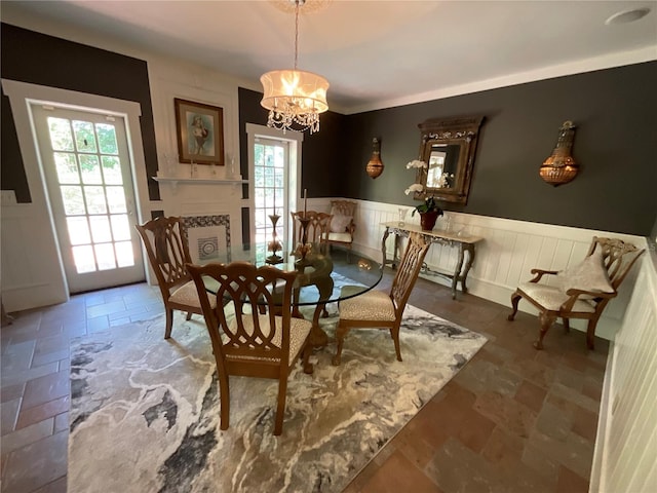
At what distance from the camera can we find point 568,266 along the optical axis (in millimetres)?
2619

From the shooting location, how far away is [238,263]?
1118 mm

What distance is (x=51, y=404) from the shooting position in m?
1.55

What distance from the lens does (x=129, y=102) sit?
2666 millimetres

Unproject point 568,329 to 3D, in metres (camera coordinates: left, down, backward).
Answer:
(-2.29, 0.79, -2.52)

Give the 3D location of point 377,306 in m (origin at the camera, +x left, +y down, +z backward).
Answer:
(-0.37, 0.45, -1.99)

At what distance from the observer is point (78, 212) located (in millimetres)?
2742

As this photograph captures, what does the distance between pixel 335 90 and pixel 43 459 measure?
13.7 ft

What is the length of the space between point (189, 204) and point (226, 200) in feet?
1.47

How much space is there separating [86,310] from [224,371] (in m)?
2.15

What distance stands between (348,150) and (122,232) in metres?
3.48

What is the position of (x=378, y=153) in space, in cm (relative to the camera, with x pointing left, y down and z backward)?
(-78, -145, -412)

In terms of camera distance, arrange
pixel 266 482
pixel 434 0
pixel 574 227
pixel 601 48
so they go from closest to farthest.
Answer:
pixel 266 482 → pixel 434 0 → pixel 601 48 → pixel 574 227

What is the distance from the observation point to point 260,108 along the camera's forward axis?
3529mm

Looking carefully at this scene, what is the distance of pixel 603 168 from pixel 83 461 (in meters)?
4.18

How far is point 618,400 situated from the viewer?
55.5 inches

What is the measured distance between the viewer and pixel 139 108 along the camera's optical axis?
2.72 meters

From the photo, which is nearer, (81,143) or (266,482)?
(266,482)

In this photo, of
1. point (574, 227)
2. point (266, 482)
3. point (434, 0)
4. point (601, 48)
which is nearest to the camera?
point (266, 482)

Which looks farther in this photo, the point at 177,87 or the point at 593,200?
the point at 177,87

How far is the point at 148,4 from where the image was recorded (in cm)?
187

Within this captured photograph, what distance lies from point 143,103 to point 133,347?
7.94 ft

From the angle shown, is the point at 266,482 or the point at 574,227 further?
the point at 574,227
